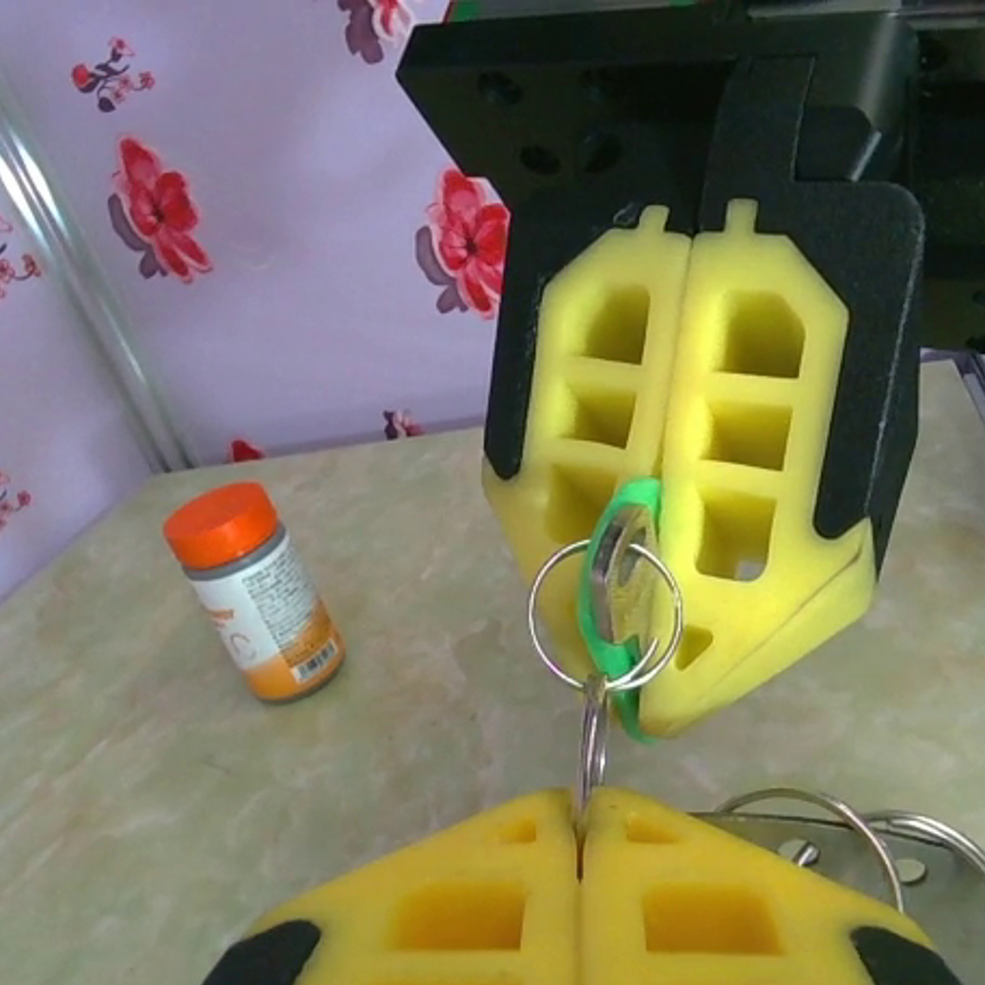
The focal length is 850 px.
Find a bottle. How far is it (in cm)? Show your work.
Position in the image: (227, 538)
Edges: (205, 495), (312, 690)
Size in the image = √((312 − 205)² + (690 − 495)²) = 222 px
Real size ≈ 11.4 cm
Depth = focal length × real size ÷ size in the image = 850 × 11.4 ÷ 222 = 43.6 cm
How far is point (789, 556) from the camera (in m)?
0.10
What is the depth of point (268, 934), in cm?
6.3
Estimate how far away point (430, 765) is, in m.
0.38
